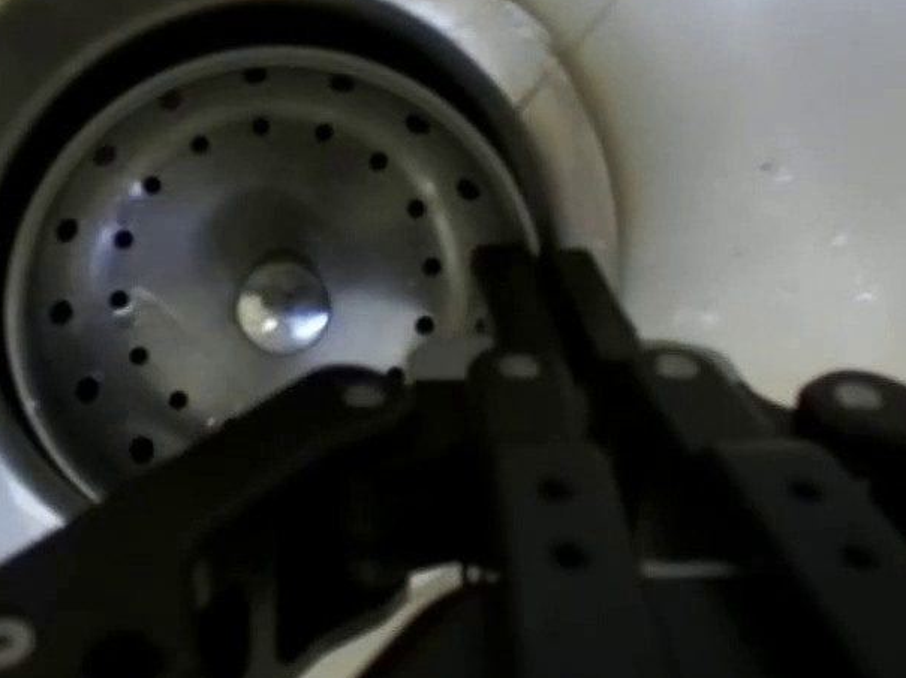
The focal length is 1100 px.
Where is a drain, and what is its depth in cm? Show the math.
Position in the image: (256, 219)
Edges: (4, 338), (482, 133)
Span in pixels = sqrt((482 - 4)^2 + (338 - 133)^2) = 520 px
True span ≈ 7.5 cm
Depth = focal length * true span / span in pixels = 1100 * 7.5 / 520 = 15.9 cm
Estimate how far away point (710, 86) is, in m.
0.17
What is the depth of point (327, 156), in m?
0.16
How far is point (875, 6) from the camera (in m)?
0.17
